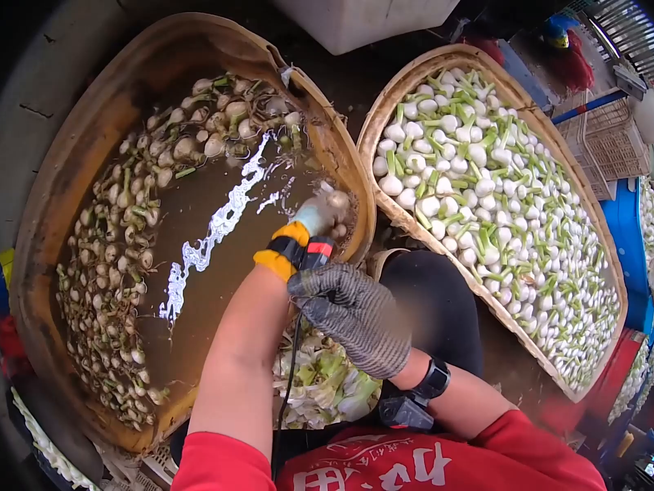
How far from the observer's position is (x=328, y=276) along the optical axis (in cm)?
21.7

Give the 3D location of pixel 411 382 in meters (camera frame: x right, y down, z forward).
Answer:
(0.087, 0.142, 0.225)

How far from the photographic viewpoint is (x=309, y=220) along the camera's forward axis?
1.304 feet

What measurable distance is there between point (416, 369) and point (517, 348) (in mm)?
1000

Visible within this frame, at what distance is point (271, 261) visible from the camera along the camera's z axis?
33.1cm

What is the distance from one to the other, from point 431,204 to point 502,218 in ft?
0.690

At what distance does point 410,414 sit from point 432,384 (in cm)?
4.1

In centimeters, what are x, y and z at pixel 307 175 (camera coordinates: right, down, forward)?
(-4.2, -14.2, 50.1)

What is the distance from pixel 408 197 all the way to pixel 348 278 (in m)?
0.379

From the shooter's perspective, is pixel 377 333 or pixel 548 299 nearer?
pixel 377 333

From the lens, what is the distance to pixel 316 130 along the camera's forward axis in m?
0.457

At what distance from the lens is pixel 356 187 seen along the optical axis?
46.9cm

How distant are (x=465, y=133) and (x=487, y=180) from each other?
0.439 ft

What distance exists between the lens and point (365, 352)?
0.196 m

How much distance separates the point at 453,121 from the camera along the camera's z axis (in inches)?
20.22

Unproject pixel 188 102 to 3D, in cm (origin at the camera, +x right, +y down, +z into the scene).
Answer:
(-35.2, -35.9, 48.5)

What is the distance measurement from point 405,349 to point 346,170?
1.139 feet

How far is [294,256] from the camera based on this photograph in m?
0.354

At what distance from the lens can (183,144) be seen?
1.587 feet
